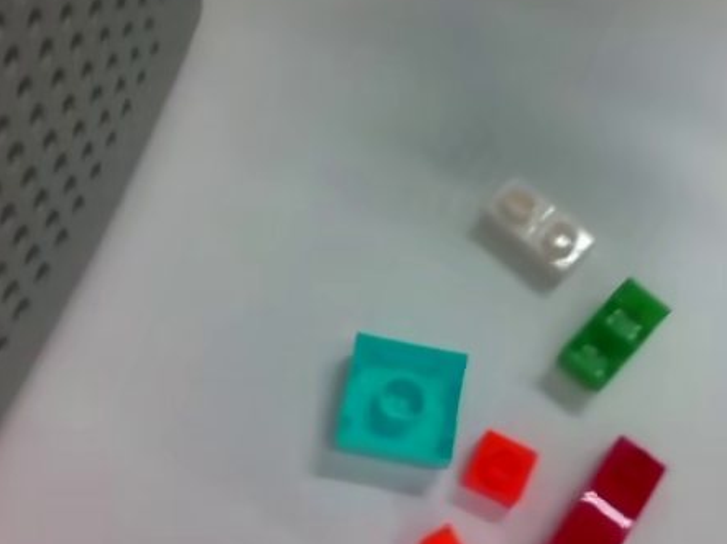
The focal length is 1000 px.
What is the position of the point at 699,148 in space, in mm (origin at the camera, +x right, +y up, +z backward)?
(109, 40, -321)

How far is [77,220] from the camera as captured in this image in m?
0.259

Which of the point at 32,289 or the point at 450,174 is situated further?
the point at 450,174

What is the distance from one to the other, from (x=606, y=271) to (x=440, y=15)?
4.11 inches

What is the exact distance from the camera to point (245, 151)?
1.017 feet

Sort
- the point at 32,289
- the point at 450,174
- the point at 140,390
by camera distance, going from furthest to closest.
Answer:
the point at 450,174
the point at 140,390
the point at 32,289

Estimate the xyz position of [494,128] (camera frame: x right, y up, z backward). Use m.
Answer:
(0.042, 0.046, -0.319)

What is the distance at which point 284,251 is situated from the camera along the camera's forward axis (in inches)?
11.67

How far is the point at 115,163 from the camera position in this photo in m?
0.274

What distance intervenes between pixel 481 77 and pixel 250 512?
157 millimetres

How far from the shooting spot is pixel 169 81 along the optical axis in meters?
0.302

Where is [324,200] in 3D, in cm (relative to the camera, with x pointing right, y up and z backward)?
(-1.2, 2.2, -30.4)

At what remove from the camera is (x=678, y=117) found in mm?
326

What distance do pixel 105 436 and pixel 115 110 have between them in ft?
0.283

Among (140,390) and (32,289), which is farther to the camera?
(140,390)

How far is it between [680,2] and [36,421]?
0.249m

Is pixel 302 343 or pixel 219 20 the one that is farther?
pixel 219 20

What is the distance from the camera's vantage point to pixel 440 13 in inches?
13.26

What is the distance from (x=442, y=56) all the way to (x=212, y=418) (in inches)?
5.55

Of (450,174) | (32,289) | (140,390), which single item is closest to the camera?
(32,289)

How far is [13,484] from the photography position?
10.38 inches

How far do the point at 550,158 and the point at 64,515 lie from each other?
17.7 cm

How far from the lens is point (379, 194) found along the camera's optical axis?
1.005 feet
